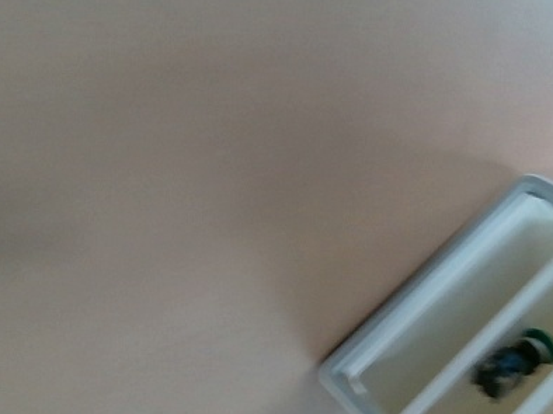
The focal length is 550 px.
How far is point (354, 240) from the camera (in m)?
0.427
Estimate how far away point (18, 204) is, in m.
0.255
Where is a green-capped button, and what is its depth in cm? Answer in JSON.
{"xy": [510, 358], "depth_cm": 50.1}
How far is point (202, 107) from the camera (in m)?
0.283
